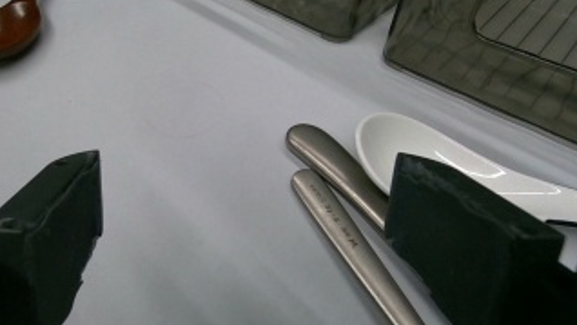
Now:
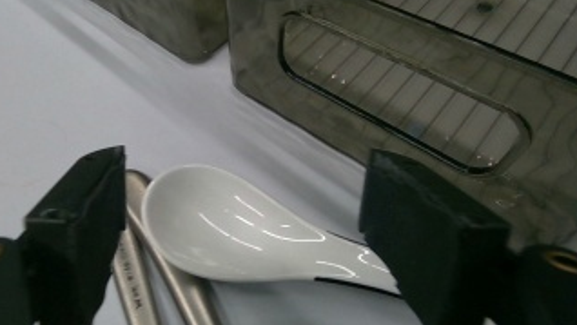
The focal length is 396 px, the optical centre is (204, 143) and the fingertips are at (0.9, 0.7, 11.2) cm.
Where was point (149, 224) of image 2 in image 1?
[367, 161]
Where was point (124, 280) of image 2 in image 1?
[330, 221]
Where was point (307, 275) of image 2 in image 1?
[545, 220]
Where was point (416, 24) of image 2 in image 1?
out of view
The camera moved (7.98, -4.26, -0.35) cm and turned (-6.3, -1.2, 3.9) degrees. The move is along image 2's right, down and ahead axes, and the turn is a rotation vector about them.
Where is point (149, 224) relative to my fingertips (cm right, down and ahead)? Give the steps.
In image 1: (367, 161)
Lens distortion: small
Without the rotation = (367, 161) rotated by (6.3, 1.2, -3.9) degrees = (377, 106)
Disparity in x = 377 − 149 = 228 px
Pixels from centre = 377 − 204 = 173 px
Depth = (focal length × move right − pixels from centre × move ahead) / disparity = (396 × 7.98 − 173 × (-0.35)) / 228 = (3160.08 − (-60.55)) / 228 = 3220.63 / 228 = 14.1 cm
Right of the camera = (x − centre x) × depth / focal length = (149 − 204) × 14.1 / 396 = -2.0 cm
Down from the camera = (y − centre y) × depth / focal length = (224 − 143) × 14.1 / 396 = 2.9 cm
Offset = (right, down, depth) − fingertips = (-2.0, 2.9, 14.1) − (0.9, 0.7, 11.2) = (-2.9, 2.2, 2.9) cm
Would the fingertips close on that exact spot? no
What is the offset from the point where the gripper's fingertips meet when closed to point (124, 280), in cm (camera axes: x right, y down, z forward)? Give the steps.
In image 1: (330, 221)
Lens distortion: small
Without the rotation = (330, 221) rotated by (6.3, 1.2, -3.9) degrees = (341, 168)
Disparity in x = 341 − 124 = 217 px
Pixels from centre = 341 − 204 = 137 px
Depth = (focal length × move right − pixels from centre × move ahead) / disparity = (396 × 7.98 − 137 × (-0.35)) / 217 = (3160.08 − (-47.95)) / 217 = 3208.03 / 217 = 14.8 cm
Right of the camera = (x − centre x) × depth / focal length = (124 − 204) × 14.8 / 396 = -3.0 cm
Down from the camera = (y − centre y) × depth / focal length = (280 − 143) × 14.8 / 396 = 5.1 cm
Offset = (right, down, depth) − fingertips = (-3.0, 5.1, 14.8) − (0.9, 0.7, 11.2) = (-3.9, 4.4, 3.6) cm
Would the fingertips close on that exact spot? no
